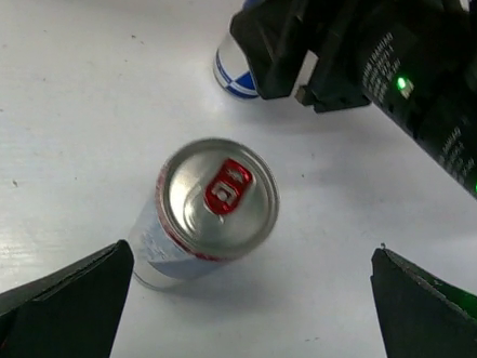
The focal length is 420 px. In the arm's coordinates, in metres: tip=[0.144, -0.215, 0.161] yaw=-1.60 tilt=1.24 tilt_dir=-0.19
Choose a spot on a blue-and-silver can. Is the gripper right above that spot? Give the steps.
Blue-and-silver can: pixel (235, 65)
Spot straight below the gripper: (224, 268)
Gap right in the image ≈ 0.034 m
Gap up in the image ≈ 0.172 m
Image right, in the arm's axes = (cos(yaw), sin(yaw)) = (cos(-1.60), sin(-1.60)) = (-0.029, -1.000)
Image up, in the arm's axes = (-sin(yaw), cos(yaw)) = (1.000, -0.029)
Move = gap right × image right + gap up × image up = 0.034 × (-0.029, -1.000) + 0.172 × (1.000, -0.029) = (0.171, -0.039) m
New position = tip + move = (0.144, -0.215) + (0.171, -0.039) = (0.315, -0.254) m
Length of the move = √(0.171² + (-0.039)²) = 0.175 m
Lined up (within 0.02 m)? 0.175 ≥ 0.02, so no
